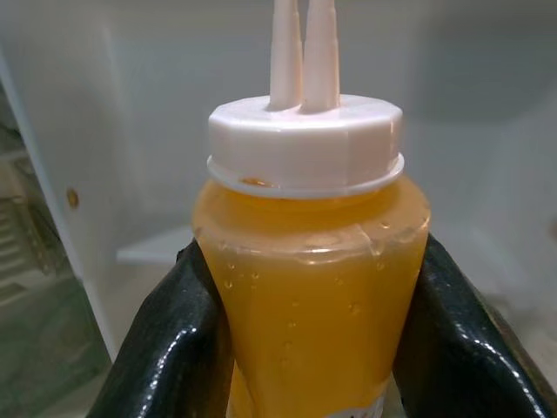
depth of the orange sauce bottle @ 309,279: 0.056 meters.
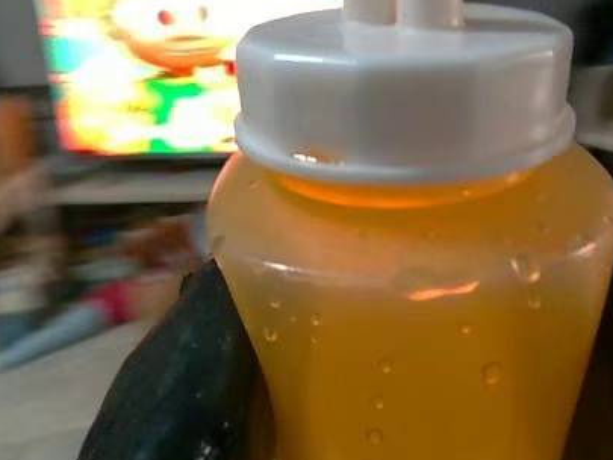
depth of the surface at 438,441: 0.063 meters.
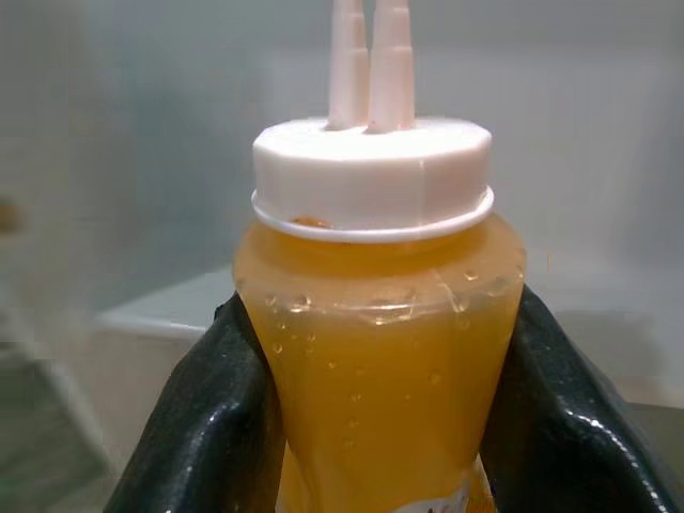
depth of the sauce bottle @ 381,320: 0.055 meters.
